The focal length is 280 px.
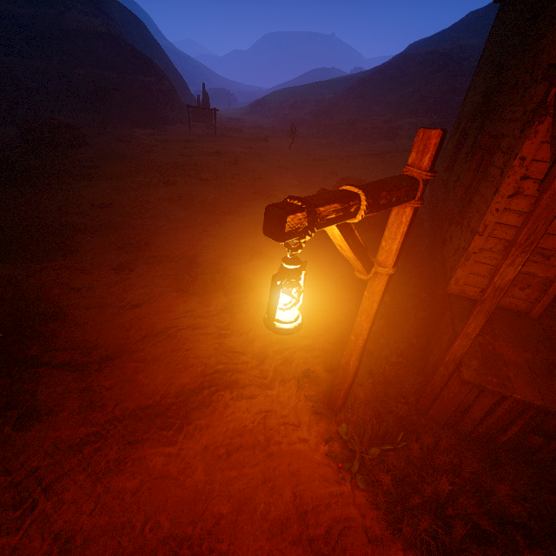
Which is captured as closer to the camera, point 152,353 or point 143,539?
point 143,539

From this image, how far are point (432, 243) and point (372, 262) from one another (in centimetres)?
702

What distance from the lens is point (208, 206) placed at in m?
10.1

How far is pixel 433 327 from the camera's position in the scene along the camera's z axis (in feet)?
16.0

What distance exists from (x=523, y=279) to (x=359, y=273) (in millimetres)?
3349

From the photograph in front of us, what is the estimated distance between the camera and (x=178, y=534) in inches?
102

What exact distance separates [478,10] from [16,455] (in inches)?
2462

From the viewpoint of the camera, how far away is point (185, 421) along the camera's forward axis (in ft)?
11.3

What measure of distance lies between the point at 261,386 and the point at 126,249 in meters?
4.95

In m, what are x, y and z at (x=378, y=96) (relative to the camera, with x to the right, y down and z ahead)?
(12.78, -23.07, 35.41)

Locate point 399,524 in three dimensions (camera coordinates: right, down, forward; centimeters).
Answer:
(113, 230, 260)

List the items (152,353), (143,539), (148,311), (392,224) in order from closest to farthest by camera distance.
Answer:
(392,224) → (143,539) → (152,353) → (148,311)

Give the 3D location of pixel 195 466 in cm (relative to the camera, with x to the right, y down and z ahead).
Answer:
(-91, 207, 306)

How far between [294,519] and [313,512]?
0.20 meters

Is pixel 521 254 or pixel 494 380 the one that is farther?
pixel 494 380

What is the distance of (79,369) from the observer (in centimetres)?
392

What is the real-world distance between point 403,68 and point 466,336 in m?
43.0

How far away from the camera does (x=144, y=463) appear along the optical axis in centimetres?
302

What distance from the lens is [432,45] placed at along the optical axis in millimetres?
41500

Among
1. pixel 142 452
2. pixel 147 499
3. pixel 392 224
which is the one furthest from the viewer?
pixel 142 452

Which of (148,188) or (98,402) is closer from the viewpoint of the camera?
(98,402)

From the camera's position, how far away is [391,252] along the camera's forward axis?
2441mm

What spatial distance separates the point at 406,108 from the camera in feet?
100
